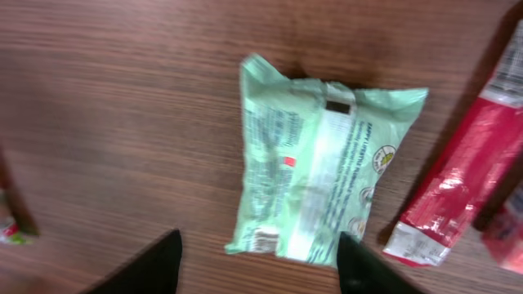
**Held up as a printed transparency and seen from its printed side, which side of the red wrapper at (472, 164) would the pale mint-green plastic packet at (325, 130) be on, right or left?**
Left.

**If this image were shown on a transparent display and viewed from its front, is the pale mint-green plastic packet at (325, 130) to the right or left of the red wrapper?**
Left.

